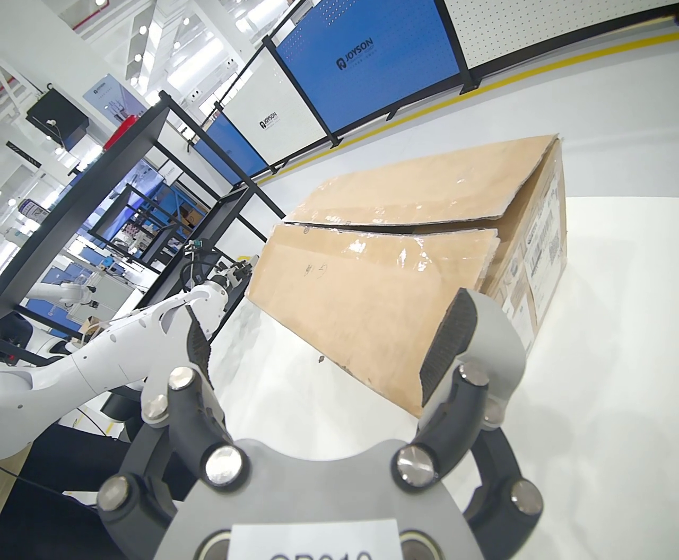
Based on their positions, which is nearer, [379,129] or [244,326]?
[244,326]

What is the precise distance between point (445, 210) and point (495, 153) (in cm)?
8.0

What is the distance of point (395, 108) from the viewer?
224.2 centimetres

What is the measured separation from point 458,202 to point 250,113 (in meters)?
3.608

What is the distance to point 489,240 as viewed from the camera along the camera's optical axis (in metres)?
0.147

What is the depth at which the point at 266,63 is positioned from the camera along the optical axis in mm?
2375

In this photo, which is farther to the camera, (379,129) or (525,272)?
(379,129)

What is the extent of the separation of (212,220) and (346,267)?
961 mm

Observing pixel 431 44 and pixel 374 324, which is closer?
pixel 374 324

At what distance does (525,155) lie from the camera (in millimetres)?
182

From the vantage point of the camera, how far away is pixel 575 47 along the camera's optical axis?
4.358ft

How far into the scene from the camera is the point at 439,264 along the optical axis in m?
0.171

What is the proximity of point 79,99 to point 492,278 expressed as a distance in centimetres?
426.4

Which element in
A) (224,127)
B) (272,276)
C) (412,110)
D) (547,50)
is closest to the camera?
(272,276)

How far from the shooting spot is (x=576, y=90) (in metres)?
1.171

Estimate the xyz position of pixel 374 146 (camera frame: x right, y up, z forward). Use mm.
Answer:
(421, 1220, 2192)

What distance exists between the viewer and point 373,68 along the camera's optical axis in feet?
6.629

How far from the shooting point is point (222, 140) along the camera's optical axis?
11.762 ft

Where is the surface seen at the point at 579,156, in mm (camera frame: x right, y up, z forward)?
(1087, 565, 989)

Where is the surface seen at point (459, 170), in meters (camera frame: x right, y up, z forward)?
(0.118, 0.103, 0.220)

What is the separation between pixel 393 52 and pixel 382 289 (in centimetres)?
250.9

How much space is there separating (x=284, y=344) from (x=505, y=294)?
0.422m

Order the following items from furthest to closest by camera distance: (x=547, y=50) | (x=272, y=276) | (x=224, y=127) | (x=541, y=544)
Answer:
1. (x=224, y=127)
2. (x=547, y=50)
3. (x=272, y=276)
4. (x=541, y=544)
